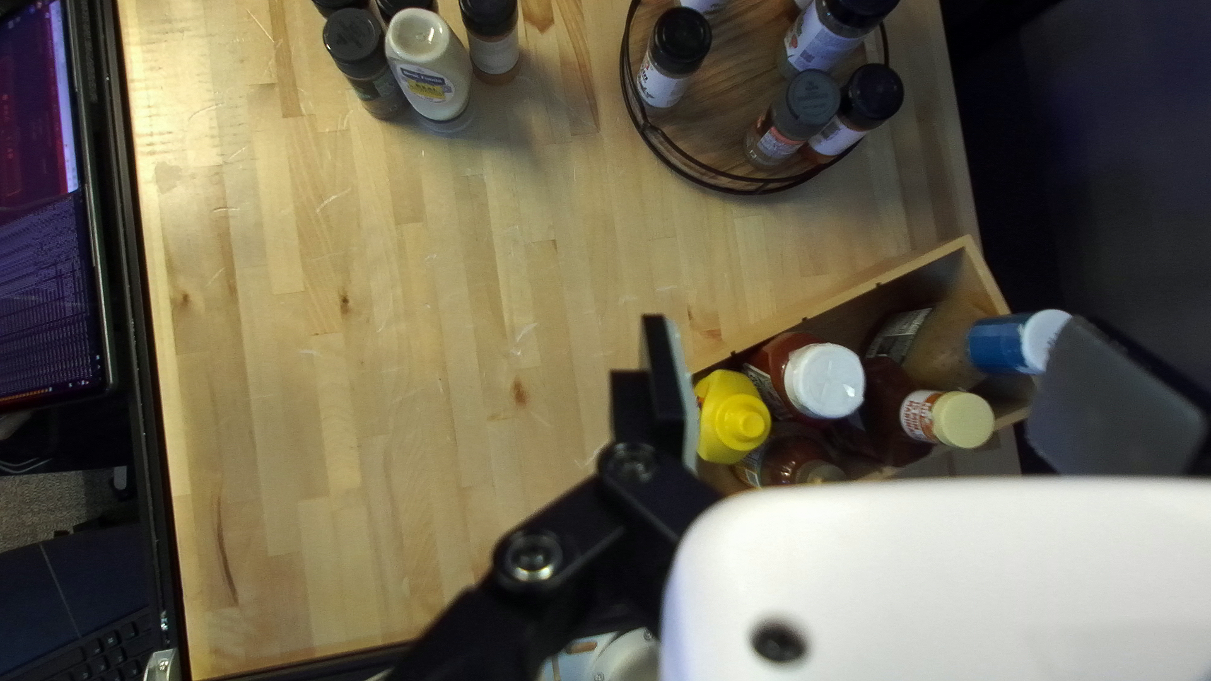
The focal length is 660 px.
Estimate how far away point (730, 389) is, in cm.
48.0
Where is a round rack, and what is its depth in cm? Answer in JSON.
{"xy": [691, 133], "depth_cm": 59.7}
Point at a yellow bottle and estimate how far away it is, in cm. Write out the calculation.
Position in the image: (733, 422)
Edges: (731, 371), (735, 462)
Size in pixels = sqrt((735 - 731)^2 + (462 - 371)^2) = 91 px
Actual size ≈ 6.7 cm
Distance from the camera = focal length * actual size / size in pixels = 660 * 6.7 / 91 = 48.6 cm
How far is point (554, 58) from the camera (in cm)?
61.6
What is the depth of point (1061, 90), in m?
0.72
